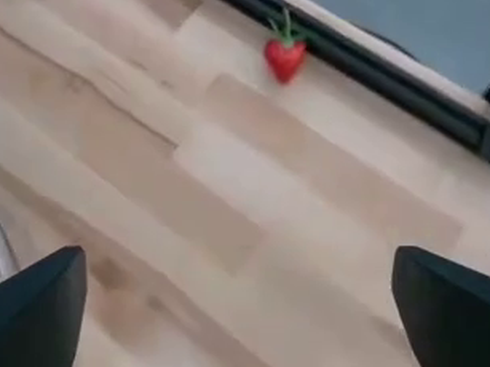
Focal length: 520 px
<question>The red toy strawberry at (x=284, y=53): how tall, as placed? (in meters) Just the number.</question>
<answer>0.028</answer>
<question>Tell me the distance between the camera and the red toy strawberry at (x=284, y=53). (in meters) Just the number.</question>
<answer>0.401</answer>
